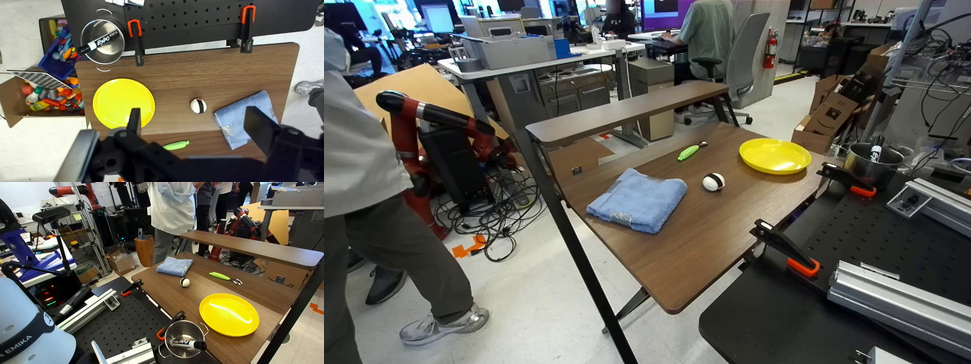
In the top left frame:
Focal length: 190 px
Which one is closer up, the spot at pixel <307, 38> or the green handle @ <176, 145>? green handle @ <176, 145>
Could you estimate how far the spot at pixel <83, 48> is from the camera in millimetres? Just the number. 436
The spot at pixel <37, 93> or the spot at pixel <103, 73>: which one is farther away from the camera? spot at pixel <37, 93>
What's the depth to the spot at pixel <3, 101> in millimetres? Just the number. 1200
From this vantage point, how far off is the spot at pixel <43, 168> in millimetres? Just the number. 1891
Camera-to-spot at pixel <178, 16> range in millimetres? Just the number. 451
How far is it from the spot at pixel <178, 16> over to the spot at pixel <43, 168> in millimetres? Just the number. 2106
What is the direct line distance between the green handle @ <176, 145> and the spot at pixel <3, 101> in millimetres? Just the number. 1176
